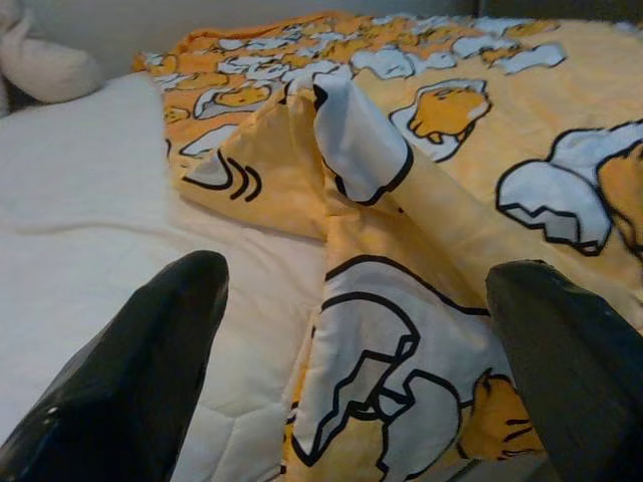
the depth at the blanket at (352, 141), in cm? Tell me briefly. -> 28.2 cm from the camera.
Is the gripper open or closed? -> The gripper is open, with its two dark fingers spread apart.
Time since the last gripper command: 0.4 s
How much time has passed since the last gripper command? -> It has been 0.4 s since the last gripper command.
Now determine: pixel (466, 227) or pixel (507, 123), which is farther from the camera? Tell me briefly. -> Probably pixel (507, 123).
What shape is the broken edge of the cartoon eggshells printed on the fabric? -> Jagged zigzag
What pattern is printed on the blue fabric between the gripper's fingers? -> The fabric is not blue but yellow-orange, and it is printed with cartoon eggs and cracked eggshells.
